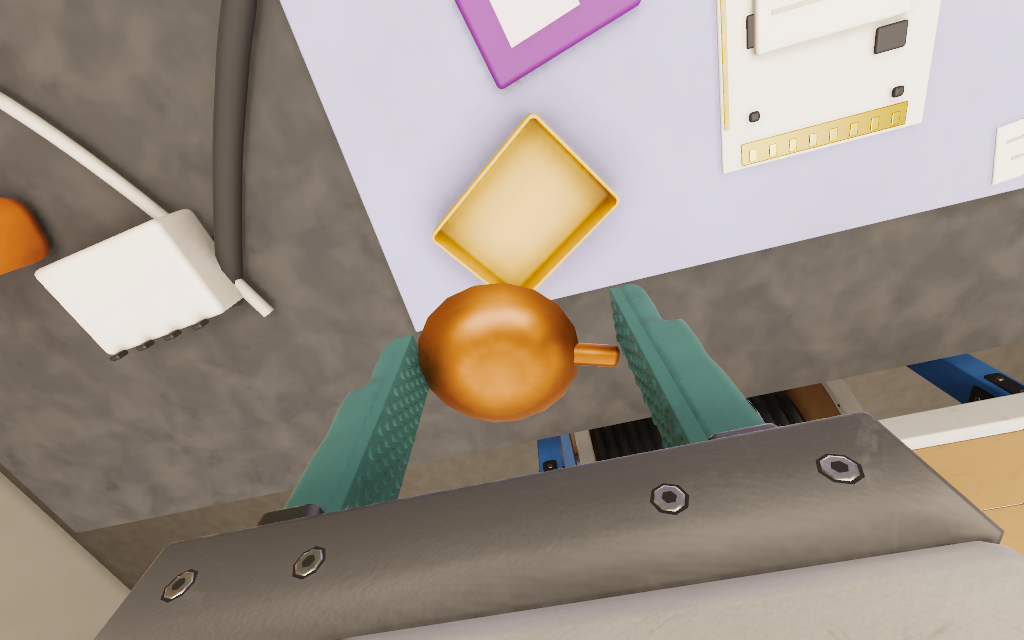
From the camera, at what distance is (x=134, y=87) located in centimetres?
34.7

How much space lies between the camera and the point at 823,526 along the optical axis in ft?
0.156

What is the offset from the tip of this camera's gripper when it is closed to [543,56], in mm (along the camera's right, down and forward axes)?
(22, -204, 173)

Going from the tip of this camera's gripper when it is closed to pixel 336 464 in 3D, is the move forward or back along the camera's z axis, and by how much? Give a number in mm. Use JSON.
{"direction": "back", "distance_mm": 55}

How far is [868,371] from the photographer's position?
47.6 cm

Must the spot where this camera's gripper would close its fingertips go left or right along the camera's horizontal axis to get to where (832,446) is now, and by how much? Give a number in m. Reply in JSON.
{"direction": "right", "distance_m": 0.040}

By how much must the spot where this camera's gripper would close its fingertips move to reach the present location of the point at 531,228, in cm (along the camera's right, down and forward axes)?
(1.6, -8.9, 23.9)

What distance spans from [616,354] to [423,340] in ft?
0.212

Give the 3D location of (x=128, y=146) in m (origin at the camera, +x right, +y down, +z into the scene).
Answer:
(-0.326, -0.147, 0.367)

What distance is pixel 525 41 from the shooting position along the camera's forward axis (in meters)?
0.321

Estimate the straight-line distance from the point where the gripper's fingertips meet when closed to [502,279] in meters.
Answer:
0.264

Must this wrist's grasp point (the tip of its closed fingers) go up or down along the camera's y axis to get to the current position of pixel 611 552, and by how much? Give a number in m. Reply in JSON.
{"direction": "down", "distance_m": 0.022}

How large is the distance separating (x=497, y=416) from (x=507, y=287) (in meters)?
0.047

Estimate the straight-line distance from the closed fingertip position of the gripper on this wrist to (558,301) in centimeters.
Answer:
28.8

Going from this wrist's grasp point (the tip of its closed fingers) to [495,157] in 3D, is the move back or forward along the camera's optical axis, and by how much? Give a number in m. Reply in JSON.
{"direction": "forward", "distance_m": 0.182}

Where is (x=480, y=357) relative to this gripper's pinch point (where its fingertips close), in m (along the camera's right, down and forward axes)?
(-0.011, 0.006, -0.015)

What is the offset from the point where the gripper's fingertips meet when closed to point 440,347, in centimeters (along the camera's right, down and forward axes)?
(-2.4, 0.3, -1.4)

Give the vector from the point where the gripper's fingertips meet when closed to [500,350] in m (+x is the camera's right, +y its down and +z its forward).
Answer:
(-0.005, 0.004, -0.016)

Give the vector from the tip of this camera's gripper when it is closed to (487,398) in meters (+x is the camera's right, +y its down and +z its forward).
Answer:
(-0.010, 0.021, -0.007)
